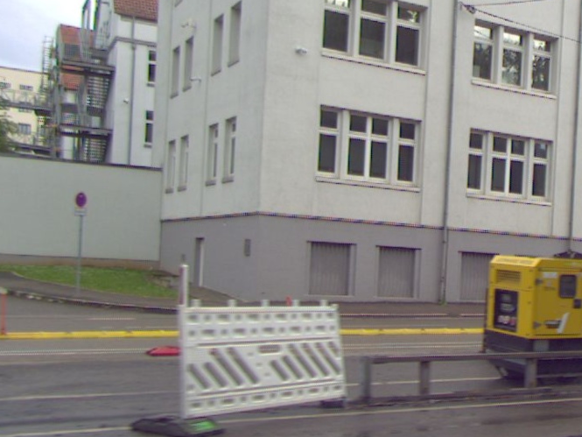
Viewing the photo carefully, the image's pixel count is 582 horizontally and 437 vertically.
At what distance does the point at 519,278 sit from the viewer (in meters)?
10.5

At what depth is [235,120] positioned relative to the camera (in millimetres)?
29113

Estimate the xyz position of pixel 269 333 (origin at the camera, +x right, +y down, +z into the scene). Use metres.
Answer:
(-0.19, 1.09, 8.66)

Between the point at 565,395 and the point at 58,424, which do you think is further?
the point at 565,395

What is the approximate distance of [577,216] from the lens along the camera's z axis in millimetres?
31768

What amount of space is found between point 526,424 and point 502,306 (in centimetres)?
151

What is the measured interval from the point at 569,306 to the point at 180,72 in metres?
27.9

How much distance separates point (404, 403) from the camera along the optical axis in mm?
9110

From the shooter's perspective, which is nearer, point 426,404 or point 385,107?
point 426,404

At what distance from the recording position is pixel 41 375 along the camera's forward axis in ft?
34.1

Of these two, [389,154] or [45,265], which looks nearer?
[389,154]

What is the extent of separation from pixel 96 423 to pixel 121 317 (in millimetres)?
12305

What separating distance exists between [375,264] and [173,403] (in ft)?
66.3

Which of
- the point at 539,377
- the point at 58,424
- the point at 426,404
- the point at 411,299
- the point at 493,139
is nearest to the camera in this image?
the point at 58,424

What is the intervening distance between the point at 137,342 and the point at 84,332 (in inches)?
84.1

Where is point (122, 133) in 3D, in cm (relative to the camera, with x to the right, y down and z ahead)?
(-1008, -502, 5681)

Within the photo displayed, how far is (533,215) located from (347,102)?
832 centimetres

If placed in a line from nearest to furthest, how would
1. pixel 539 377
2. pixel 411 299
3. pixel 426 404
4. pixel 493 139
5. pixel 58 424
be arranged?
pixel 58 424
pixel 426 404
pixel 539 377
pixel 411 299
pixel 493 139

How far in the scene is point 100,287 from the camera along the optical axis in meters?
27.4

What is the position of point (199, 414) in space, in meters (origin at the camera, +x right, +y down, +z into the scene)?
(-0.78, 1.69, 7.90)

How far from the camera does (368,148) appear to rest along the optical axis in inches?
1204

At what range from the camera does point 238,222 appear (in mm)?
28519

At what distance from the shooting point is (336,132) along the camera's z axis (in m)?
28.3
